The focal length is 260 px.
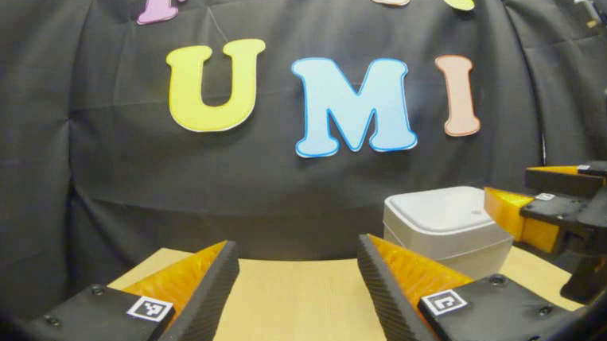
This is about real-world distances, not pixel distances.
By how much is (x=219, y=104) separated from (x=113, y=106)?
43.3cm

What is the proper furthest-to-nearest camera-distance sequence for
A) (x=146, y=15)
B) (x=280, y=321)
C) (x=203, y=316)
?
1. (x=146, y=15)
2. (x=280, y=321)
3. (x=203, y=316)

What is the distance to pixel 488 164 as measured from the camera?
0.812m

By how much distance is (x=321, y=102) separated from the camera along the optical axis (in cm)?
74.1

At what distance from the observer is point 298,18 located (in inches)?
29.07

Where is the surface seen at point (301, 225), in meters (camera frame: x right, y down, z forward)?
(-0.006, 0.193, 0.768)

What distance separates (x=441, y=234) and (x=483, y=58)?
3.254ft

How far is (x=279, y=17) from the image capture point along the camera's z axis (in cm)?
73.5

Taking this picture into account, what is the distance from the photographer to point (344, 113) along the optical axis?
746 millimetres

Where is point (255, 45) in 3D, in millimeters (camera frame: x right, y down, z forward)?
(-154, -455, 718)

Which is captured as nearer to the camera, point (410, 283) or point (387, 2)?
point (410, 283)

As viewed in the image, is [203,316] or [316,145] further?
[316,145]

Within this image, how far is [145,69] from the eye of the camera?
0.719 meters

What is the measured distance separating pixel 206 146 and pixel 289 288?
0.530m

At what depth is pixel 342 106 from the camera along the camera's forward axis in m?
0.745

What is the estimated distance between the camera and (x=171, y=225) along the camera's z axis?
78.1 centimetres

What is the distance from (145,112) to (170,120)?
110mm

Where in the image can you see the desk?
(293, 331)
